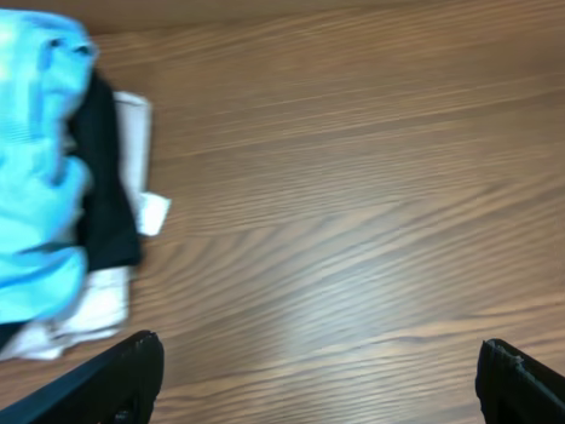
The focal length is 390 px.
Prompt: is the spot at pixel 359,127 further away than 100 cm from cam
(yes/no)
Response: No.

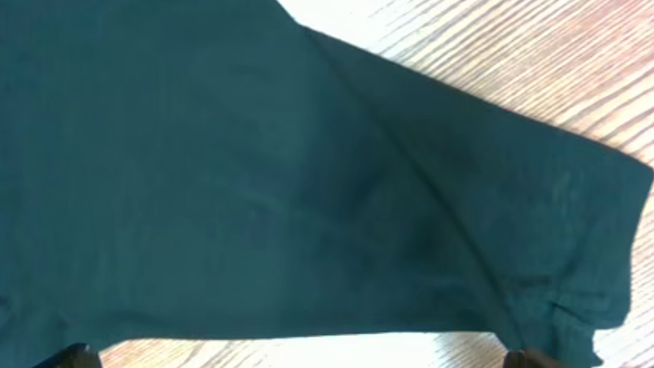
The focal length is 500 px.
Prompt: is the spot at pixel 50,300 further away than 50 cm from cam
(yes/no)
Response: No.

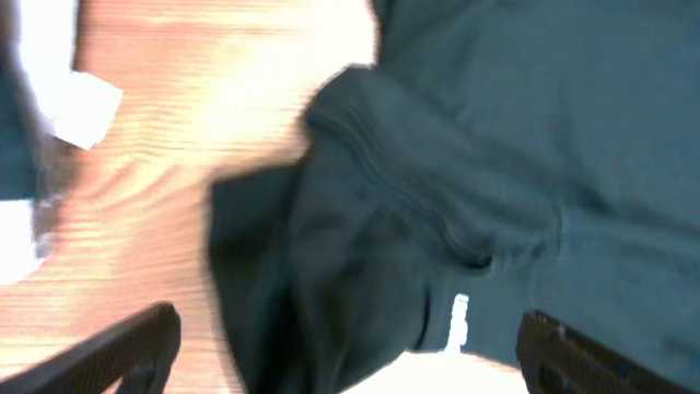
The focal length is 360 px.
Prompt: is the spot at pixel 270,268 further away than 40 cm from cam
(yes/no)
Response: No.

